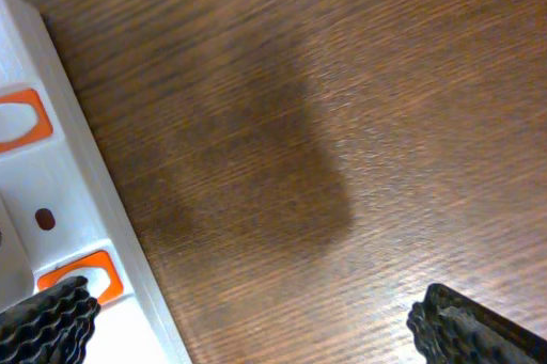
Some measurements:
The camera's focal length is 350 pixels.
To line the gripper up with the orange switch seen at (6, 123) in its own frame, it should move 7.5 centimetres left and 4.1 centimetres up.
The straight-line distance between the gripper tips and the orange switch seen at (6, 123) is 9.0 centimetres.
